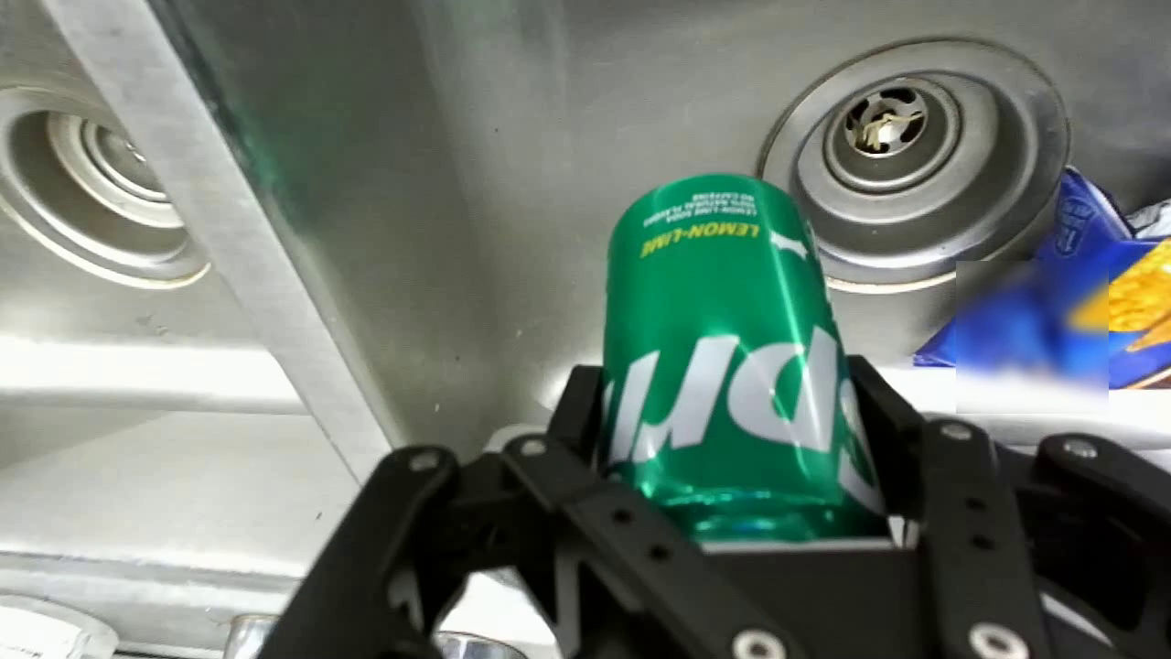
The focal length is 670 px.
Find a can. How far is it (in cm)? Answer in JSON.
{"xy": [724, 301], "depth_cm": 14.0}
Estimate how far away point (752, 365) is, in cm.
13.1
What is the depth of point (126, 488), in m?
0.363
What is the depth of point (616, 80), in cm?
25.0
